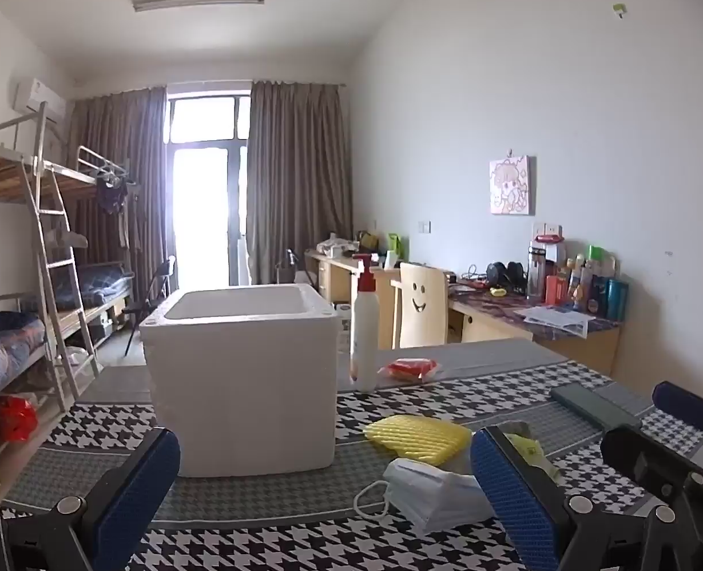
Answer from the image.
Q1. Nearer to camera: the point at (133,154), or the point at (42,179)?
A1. the point at (42,179)

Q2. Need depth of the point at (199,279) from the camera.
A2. 3.75 m

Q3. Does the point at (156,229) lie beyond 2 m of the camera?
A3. yes

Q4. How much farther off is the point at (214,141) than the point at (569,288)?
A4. 2.37 m

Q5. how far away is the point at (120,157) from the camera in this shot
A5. 3.11 m

